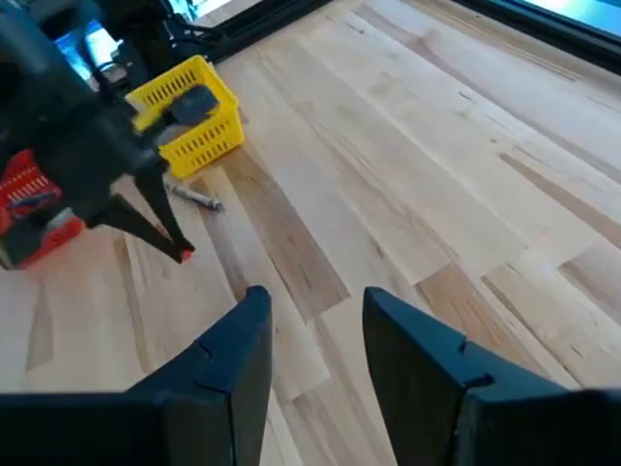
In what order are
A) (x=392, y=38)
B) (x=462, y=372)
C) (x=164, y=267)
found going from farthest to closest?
(x=392, y=38)
(x=164, y=267)
(x=462, y=372)

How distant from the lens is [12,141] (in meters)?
0.243

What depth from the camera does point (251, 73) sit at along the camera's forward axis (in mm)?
583

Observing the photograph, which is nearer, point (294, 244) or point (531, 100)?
point (294, 244)

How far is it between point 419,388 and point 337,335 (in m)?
0.257

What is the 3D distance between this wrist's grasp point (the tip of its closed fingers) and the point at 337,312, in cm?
23.1

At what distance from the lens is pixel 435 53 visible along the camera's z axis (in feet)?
1.631

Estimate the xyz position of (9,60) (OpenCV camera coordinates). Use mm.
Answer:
(-172, -99, 227)

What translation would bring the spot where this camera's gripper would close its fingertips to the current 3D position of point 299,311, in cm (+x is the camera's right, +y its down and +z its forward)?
(-1.3, 4.6, 23.6)

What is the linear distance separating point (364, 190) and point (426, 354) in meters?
0.339

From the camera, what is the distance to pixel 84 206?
0.890ft

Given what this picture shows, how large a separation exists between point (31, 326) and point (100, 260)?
0.306 feet

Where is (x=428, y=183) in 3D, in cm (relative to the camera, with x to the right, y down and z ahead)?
(10.7, -4.5, 38.9)

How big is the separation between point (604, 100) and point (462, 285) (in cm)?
22.9

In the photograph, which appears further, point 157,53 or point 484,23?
point 157,53

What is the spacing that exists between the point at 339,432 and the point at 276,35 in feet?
1.819

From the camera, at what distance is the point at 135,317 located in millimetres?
386

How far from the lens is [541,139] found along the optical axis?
0.385m

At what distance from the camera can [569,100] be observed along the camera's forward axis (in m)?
0.403

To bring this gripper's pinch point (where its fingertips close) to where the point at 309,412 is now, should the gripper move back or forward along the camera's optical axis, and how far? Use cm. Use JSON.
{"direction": "forward", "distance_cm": 18.6}

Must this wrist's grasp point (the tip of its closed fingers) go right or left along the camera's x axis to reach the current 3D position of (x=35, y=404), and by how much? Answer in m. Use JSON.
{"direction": "left", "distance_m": 0.026}

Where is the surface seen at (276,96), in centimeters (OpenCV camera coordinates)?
(-4.4, -17.4, 53.3)

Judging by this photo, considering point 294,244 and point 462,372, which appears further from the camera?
point 294,244

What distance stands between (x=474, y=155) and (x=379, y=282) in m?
0.154

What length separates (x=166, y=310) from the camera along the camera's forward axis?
38.2 centimetres

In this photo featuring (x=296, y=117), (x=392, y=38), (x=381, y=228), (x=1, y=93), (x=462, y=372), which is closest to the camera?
(x=462, y=372)

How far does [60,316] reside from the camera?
0.411m
